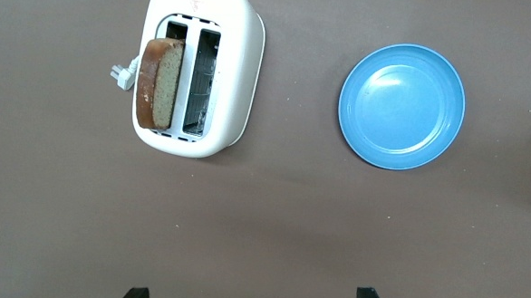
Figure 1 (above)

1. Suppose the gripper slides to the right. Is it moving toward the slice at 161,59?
No
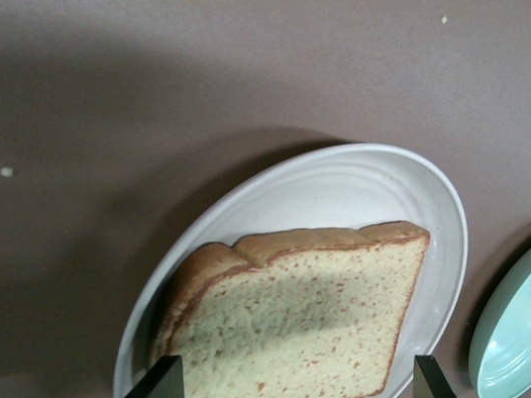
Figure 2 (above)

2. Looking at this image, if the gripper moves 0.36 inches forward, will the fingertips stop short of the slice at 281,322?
Yes
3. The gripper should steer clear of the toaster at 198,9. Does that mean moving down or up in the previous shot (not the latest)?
Down
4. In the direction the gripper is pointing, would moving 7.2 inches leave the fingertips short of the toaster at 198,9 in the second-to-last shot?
Yes
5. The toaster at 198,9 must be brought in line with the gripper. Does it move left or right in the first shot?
Right
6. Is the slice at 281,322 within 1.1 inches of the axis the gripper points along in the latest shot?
Yes
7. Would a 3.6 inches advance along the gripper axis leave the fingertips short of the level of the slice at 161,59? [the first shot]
Yes
